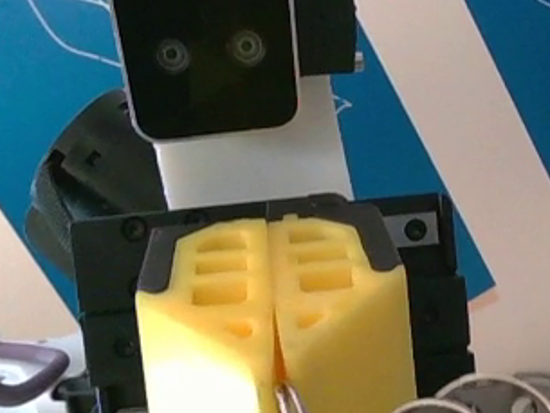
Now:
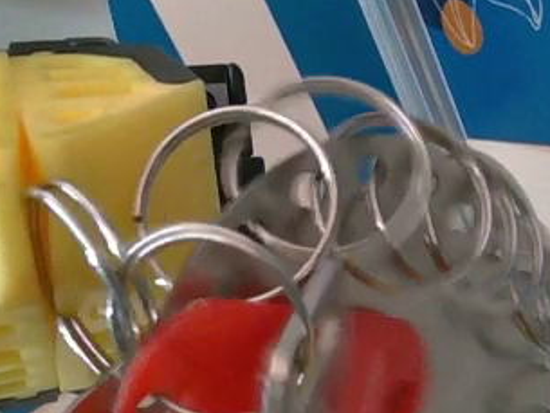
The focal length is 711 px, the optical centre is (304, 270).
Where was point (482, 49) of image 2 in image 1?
out of view
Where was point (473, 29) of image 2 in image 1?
out of view
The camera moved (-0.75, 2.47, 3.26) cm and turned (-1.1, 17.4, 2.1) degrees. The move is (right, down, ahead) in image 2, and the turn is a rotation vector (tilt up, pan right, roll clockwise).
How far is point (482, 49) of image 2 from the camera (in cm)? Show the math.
In image 1: out of view, so can't triangulate
Estimated depth ≈ 71.6 cm
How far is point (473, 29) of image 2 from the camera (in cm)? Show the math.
In image 1: out of view, so can't triangulate
Estimated depth ≈ 71.1 cm
